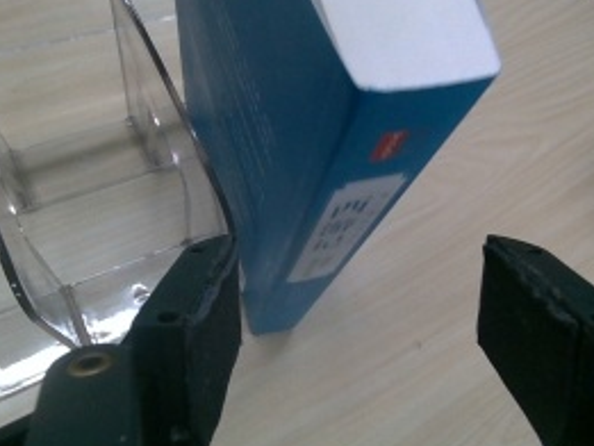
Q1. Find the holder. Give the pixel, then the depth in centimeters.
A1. (1,217), 18.6 centimeters

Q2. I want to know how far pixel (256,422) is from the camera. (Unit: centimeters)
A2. roughly 28.4 centimeters

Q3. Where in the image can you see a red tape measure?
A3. No red tape measure in view, so I can't say.

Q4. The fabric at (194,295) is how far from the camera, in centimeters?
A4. This photo doesn't show any fabric.

